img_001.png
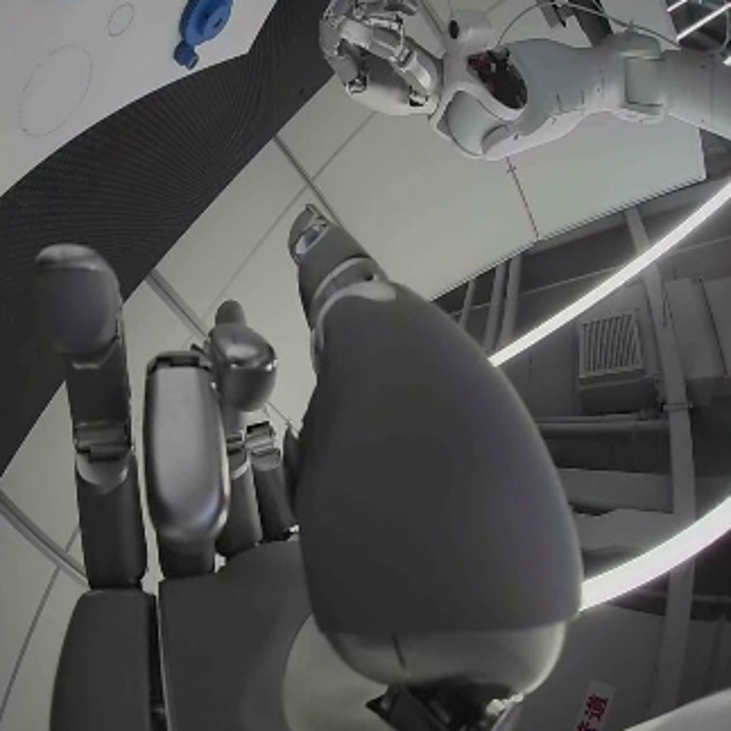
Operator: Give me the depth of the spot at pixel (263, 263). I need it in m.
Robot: Maybe 1.39 meters.
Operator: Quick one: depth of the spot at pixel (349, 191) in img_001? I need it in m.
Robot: Around 1.72 meters.
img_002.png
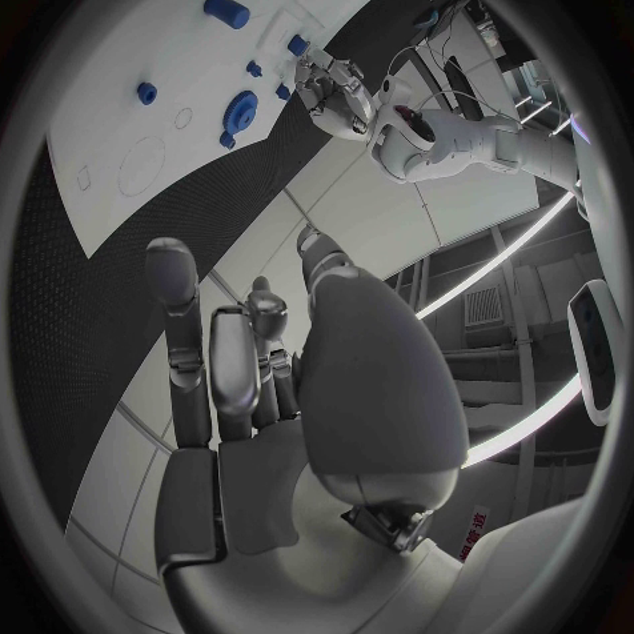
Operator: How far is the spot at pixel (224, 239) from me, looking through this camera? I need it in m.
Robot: I'd say 0.69 meters.
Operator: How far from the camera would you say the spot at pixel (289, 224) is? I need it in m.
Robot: Looks like 1.45 meters.
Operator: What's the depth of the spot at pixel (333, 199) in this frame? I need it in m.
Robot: I'd estimate 1.60 meters.
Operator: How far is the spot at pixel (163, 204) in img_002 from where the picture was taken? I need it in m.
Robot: I'd estimate 0.19 meters.
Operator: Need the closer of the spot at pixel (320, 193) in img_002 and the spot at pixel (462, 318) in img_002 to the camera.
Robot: The spot at pixel (320, 193) in img_002, it seems.
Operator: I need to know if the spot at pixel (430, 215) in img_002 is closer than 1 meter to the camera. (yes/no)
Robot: No
